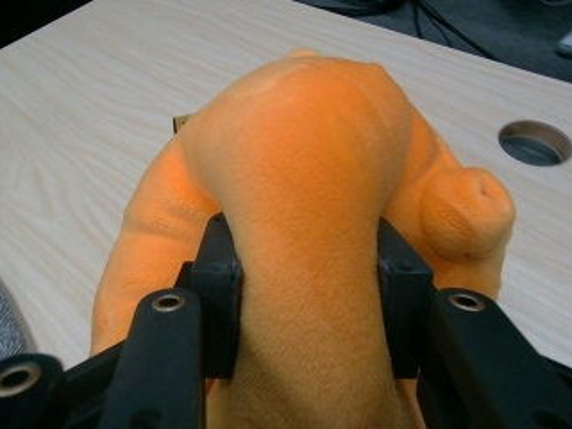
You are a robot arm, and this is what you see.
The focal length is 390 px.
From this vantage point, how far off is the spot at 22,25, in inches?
21.7 in.
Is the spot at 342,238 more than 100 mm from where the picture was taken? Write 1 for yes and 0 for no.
0
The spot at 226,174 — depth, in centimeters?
8.6 cm.
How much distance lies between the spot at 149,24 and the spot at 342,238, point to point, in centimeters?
48.0 cm.
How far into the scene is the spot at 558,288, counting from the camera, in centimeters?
23.6 cm.
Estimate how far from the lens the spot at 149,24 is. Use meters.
0.457 m.
